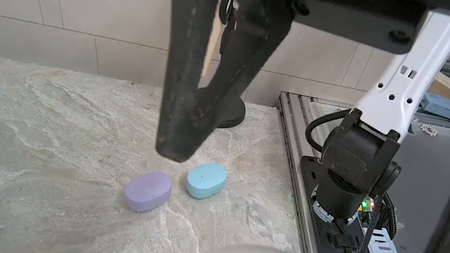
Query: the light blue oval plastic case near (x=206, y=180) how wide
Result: Roughly 6.0 cm.
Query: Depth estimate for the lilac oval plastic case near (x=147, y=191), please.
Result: Roughly 37.2 cm.
